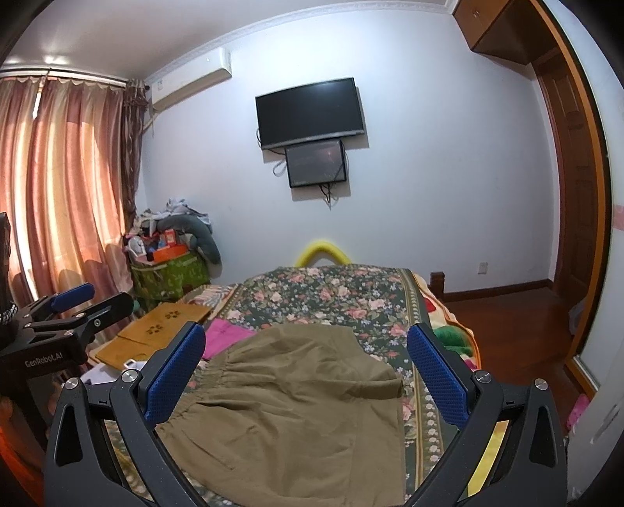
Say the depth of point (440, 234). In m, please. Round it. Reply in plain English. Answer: Looks like 1.6 metres.
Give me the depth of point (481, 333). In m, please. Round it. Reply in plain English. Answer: Its depth is about 1.2 metres.
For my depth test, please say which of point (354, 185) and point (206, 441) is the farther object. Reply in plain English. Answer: Point (354, 185), it's more distant.
